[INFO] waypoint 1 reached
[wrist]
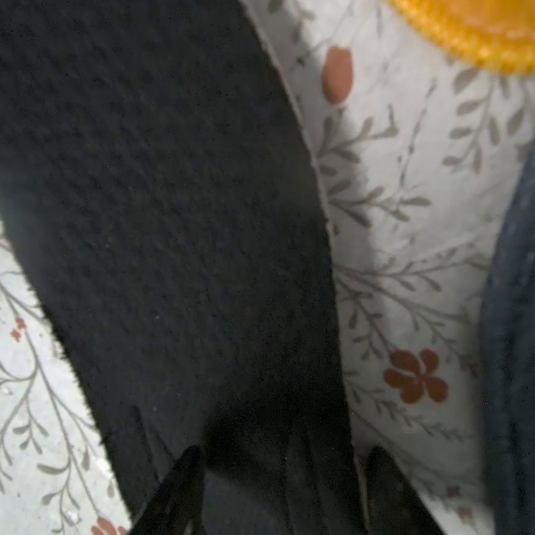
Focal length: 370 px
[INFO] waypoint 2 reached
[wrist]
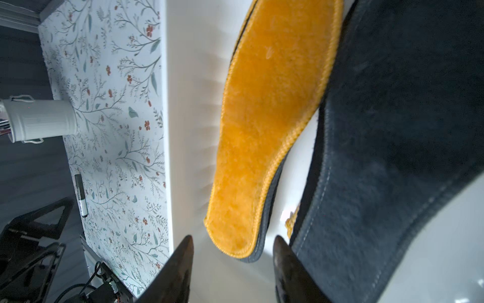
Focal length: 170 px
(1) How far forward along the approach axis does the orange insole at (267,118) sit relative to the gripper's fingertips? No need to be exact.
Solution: 6 centimeters
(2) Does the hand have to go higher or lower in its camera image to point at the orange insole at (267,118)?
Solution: Up
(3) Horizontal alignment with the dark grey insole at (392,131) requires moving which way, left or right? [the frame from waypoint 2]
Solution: Right
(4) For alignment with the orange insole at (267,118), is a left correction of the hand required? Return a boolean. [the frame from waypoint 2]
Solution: False
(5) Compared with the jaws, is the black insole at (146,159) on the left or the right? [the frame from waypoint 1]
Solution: Left
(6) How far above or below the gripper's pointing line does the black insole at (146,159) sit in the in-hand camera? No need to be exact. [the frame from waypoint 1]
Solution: 7 centimeters up
